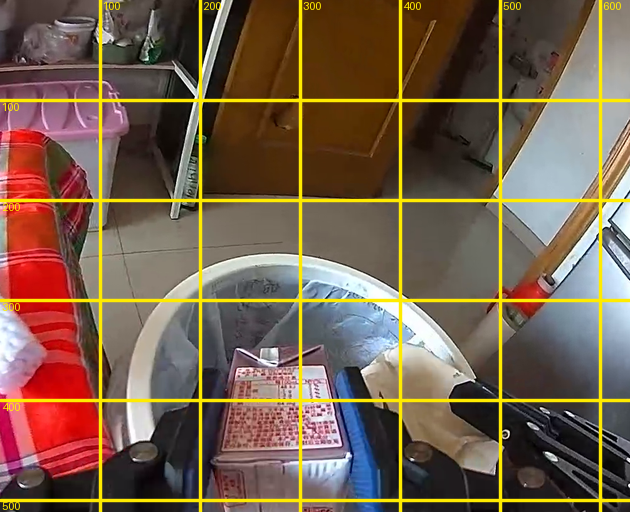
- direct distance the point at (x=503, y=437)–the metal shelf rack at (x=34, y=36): 121.5 centimeters
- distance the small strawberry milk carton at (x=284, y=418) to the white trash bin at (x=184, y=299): 14.8 centimeters
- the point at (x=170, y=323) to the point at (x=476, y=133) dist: 345.6 centimeters
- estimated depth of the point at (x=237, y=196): 128.5 centimeters
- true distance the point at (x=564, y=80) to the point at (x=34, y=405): 256.7 centimeters
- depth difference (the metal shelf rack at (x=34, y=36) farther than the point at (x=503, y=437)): 56.3 centimeters
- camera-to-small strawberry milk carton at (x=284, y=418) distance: 9.5 centimeters
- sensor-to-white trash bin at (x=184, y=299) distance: 22.4 centimeters
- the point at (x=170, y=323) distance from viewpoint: 21.1 centimeters
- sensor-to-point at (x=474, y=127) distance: 305.0 centimeters
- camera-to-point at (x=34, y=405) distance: 13.5 centimeters
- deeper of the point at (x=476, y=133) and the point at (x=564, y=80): the point at (x=476, y=133)
